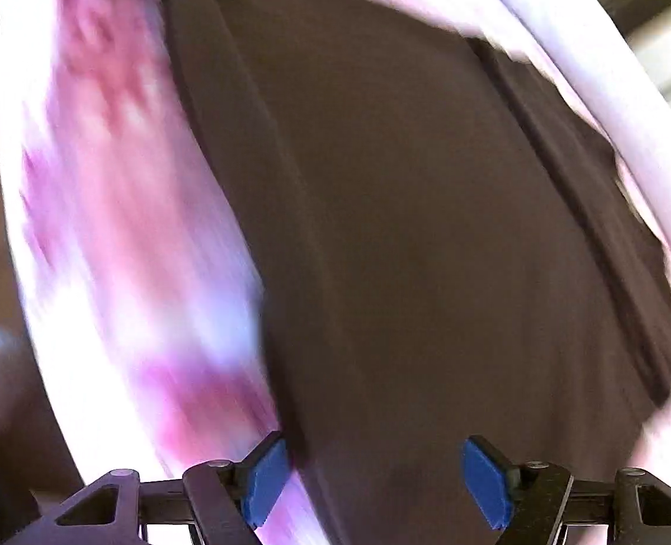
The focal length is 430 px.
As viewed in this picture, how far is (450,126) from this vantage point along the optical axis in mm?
328

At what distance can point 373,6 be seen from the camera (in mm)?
371

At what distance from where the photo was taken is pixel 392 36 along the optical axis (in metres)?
0.357

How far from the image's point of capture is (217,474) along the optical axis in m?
0.087

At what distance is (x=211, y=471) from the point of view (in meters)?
0.087

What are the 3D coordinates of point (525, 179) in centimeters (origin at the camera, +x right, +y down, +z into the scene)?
(15.9, -8.4, 35.2)

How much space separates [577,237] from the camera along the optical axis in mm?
360

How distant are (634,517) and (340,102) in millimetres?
270

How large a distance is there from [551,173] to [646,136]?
0.409m

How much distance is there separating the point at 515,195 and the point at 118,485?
0.332m

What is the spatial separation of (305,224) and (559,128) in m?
0.394

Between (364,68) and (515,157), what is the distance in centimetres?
15.3

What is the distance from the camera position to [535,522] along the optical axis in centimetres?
6.3

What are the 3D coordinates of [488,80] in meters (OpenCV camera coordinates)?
(0.155, -0.209, 0.423)

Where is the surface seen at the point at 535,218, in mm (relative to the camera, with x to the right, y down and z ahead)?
(158, -47, 331)

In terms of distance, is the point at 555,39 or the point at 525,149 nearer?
the point at 525,149

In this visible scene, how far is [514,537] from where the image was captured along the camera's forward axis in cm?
5.9

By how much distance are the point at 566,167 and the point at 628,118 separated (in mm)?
379

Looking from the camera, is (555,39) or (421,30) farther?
(555,39)

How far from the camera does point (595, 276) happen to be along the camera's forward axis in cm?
34.8
